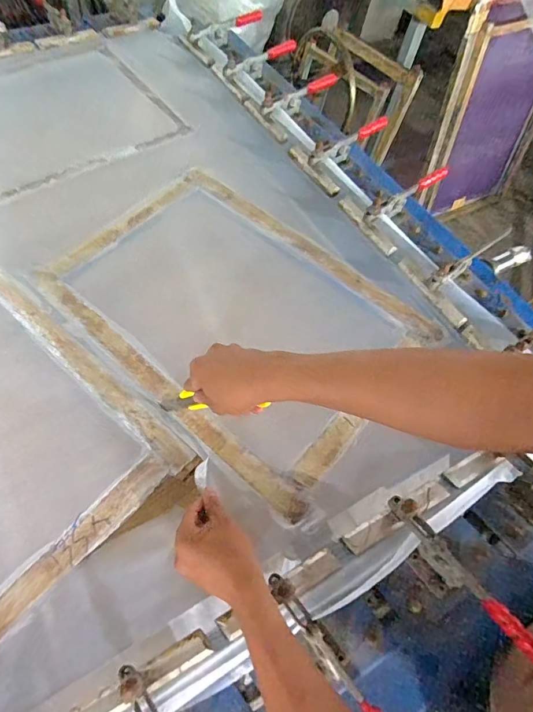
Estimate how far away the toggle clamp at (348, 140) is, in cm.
84.7
